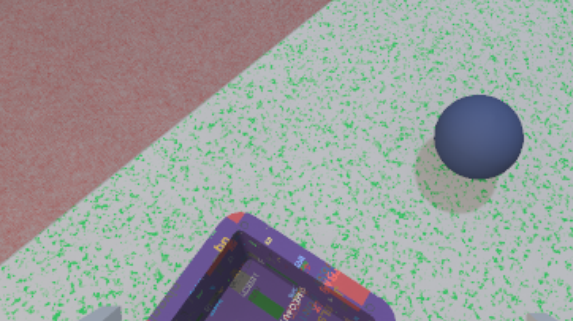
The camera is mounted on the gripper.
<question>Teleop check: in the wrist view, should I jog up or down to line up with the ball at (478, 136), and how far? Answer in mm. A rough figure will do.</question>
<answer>In the wrist camera image, the vertical offset of the ball at (478, 136) from the gripper's pointing line is 20 mm up.</answer>
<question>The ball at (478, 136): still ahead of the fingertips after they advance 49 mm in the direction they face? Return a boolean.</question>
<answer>true</answer>
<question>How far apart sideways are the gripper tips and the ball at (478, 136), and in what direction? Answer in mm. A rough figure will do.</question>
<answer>The left/right displacement of the ball at (478, 136) relative to the tool tip is 72 mm right.</answer>
